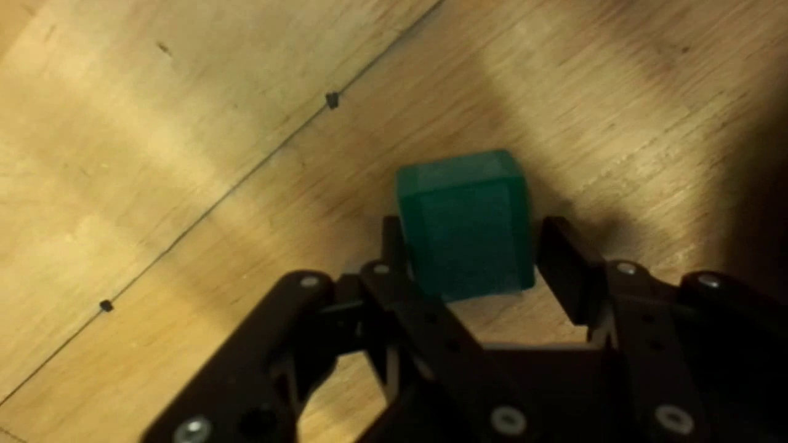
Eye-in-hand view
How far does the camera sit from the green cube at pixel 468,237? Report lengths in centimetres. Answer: Its depth is about 14.7 cm.
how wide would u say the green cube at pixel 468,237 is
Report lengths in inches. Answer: The green cube at pixel 468,237: about 1.6 in.
